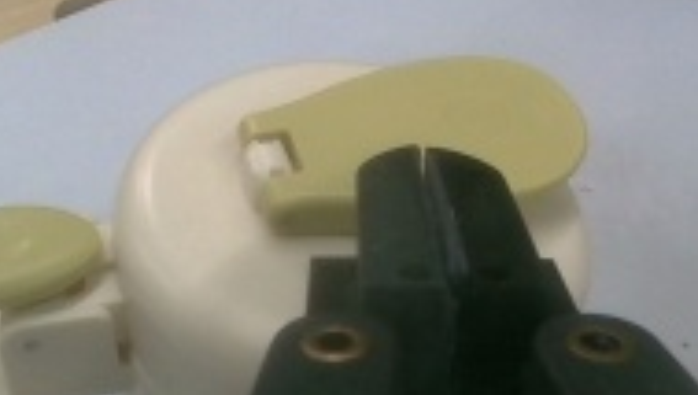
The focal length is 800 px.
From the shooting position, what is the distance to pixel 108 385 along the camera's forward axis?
10.5 centimetres

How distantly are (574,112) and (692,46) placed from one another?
1.149 feet

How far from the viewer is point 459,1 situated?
16.67 inches

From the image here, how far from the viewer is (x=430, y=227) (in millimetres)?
85

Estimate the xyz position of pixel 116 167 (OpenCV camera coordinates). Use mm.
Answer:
(-85, -11, 291)

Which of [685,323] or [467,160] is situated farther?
[685,323]

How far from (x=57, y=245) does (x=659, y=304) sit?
0.734 ft

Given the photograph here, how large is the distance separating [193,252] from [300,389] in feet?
0.17

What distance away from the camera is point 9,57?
333mm

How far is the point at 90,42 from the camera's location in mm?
350

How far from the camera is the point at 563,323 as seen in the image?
73mm

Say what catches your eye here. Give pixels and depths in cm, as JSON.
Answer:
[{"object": "small olive-yellow button", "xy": [24, 256], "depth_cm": 11.1}, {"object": "cream lid", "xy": [190, 223], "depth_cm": 11.6}]

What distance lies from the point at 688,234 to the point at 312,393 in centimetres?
27.7

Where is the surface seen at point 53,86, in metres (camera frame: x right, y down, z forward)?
(-0.120, -0.045, 0.322)

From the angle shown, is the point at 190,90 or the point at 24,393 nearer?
the point at 24,393

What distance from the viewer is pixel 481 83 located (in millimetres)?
124

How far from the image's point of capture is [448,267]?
8.1cm

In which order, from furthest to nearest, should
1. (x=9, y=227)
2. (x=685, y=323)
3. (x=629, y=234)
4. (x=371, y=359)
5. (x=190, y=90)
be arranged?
(x=190, y=90), (x=629, y=234), (x=685, y=323), (x=9, y=227), (x=371, y=359)
